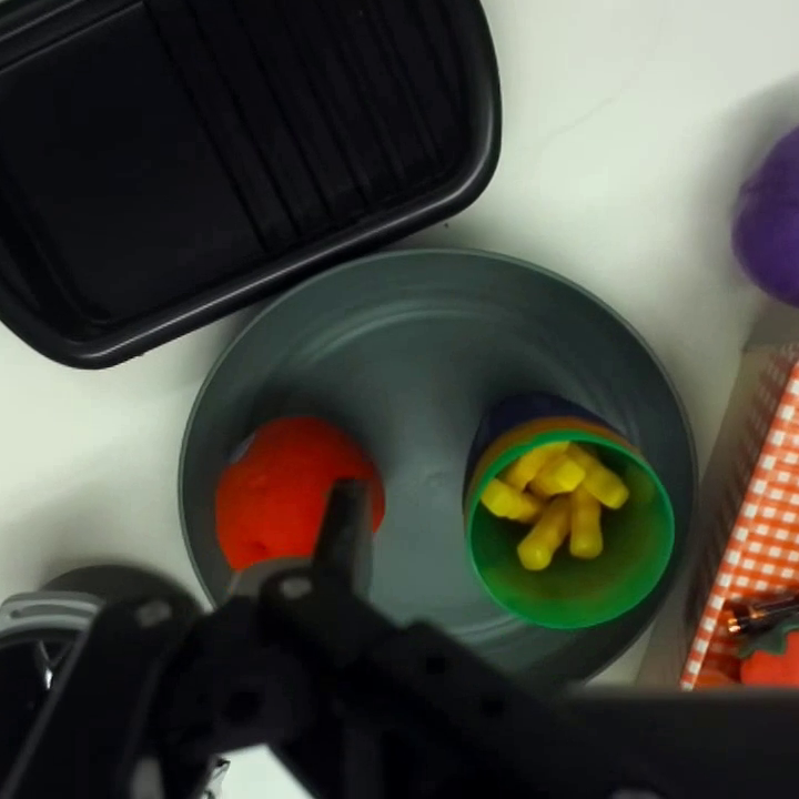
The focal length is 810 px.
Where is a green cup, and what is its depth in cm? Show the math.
Pixel: (576, 595)
Opposite edges: (464, 511), (671, 511)
Size in the image = 671 - 464 = 207 px
Real size ≈ 8.1 cm
Depth = focal length × real size / size in the image = 810 × 8.1 / 207 = 31.7 cm
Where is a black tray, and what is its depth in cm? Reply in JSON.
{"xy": [172, 151], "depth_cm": 37.9}
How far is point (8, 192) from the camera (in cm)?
38.4
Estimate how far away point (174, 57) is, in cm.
36.9
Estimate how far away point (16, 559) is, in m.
0.445
